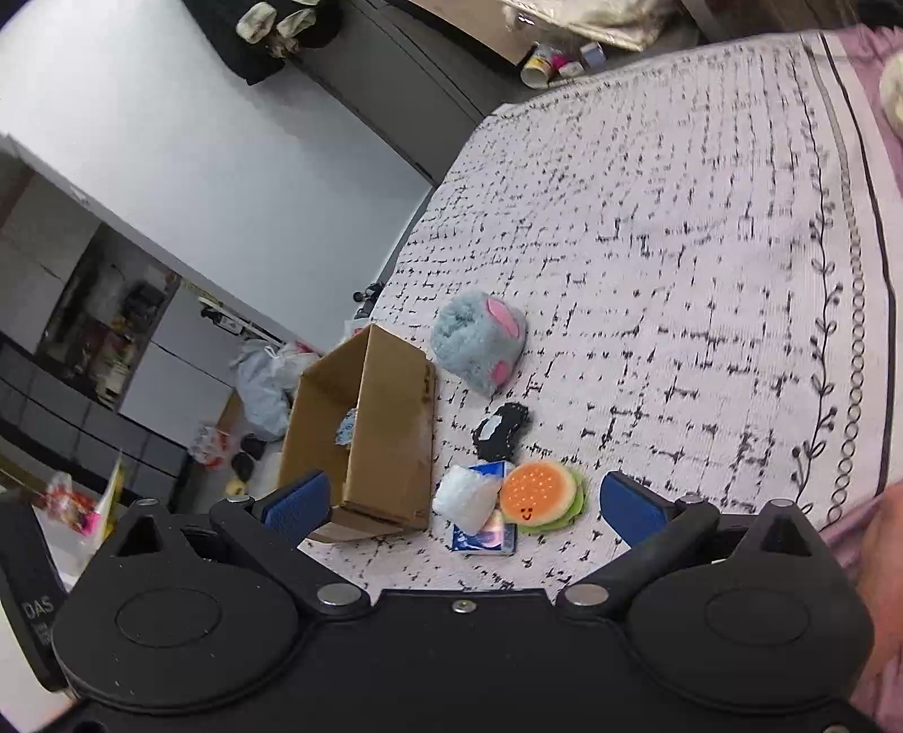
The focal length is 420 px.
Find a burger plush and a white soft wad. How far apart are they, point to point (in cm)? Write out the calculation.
Burger plush: at (539, 494), depth ≈ 26.4 cm
White soft wad: at (466, 497), depth ≈ 27.6 cm
Offset across the image ≈ 4.8 cm
Depth offset = 27.6 − 26.4 = 1.2 cm
Total distance = √(offset across the image² + depth offset²) = √(4.8² + 1.2²) = 4.9 cm
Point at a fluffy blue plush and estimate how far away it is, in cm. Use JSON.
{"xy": [477, 344], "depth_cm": 35.7}
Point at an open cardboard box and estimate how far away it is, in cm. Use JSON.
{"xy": [378, 429], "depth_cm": 36.3}
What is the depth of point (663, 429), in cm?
25.1
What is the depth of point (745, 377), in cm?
22.5
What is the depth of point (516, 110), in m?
0.641
